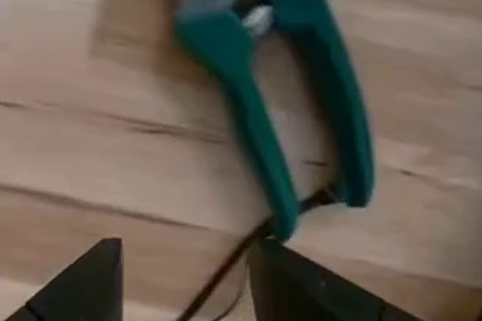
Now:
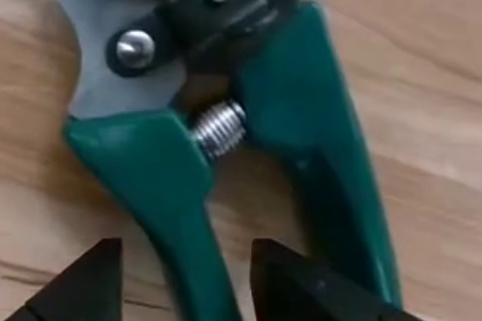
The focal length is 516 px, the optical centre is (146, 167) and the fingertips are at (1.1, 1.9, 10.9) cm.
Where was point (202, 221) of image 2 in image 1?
[251, 72]
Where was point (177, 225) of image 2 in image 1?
[239, 72]
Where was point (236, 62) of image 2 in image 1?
out of view
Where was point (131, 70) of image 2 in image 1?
out of view
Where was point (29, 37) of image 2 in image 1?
out of view
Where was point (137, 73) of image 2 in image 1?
out of view
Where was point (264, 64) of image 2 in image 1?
out of view
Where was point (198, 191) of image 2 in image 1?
[250, 51]
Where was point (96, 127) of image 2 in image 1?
[188, 24]
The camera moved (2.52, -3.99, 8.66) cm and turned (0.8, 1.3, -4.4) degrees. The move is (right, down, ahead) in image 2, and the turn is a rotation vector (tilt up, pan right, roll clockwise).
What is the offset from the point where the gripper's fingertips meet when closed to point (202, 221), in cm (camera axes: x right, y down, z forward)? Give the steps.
In image 1: (251, 72)
Lens distortion: small
Corrected for the turn = (251, 72) rotated by (-0.8, -1.3, 4.4) degrees = (245, 88)
Disparity in y = 88 − 221 = -133 px
Pixels from centre = 88 − 167 = -79 px
Depth = (focal length × move down − pixels from centre × move ahead) ÷ disparity = (516 × (-3.99) − (-79) × 8.66) ÷ (-133) = (-2058.84 − (-684.14)) ÷ (-133) = -1374.7 ÷ (-133) = 10.3 cm
Right of the camera = (x − centre x) × depth ÷ focal length = (202 − 146) × 10.3 ÷ 516 = 1.1 cm
Down from the camera = (y − centre y) × depth ÷ focal length = (221 − 167) × 10.3 ÷ 516 = 1.1 cm
Offset = (right, down, depth) − fingertips = (1.1, 1.1, 10.3) − (1.1, 1.9, 10.9) = (0.0, -0.8, -0.6) cm
Would the fingertips close on that exact spot? yes
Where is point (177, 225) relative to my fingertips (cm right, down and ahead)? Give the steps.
In image 1: (239, 72)
Lens distortion: small
Corrected for the turn = (239, 72) rotated by (-0.8, -1.3, 4.4) degrees = (233, 87)
Disparity in y = 87 − 225 = -138 px
Pixels from centre = 87 − 167 = -80 px
Depth = (focal length × move down − pixels from centre × move ahead) ÷ disparity = (516 × (-3.99) − (-80) × 8.66) ÷ (-138) = (-2058.84 − (-692.8)) ÷ (-138) = -1366.04 ÷ (-138) = 9.9 cm
Right of the camera = (x − centre x) × depth ÷ focal length = (177 − 146) × 9.9 ÷ 516 = 0.6 cm
Down from the camera = (y − centre y) × depth ÷ focal length = (225 − 167) × 9.9 ÷ 516 = 1.1 cm
Offset = (right, down, depth) − fingertips = (0.6, 1.1, 9.9) − (1.1, 1.9, 10.9) = (-0.5, -0.8, -1.0) cm
Would the fingertips close on that exact spot? maybe
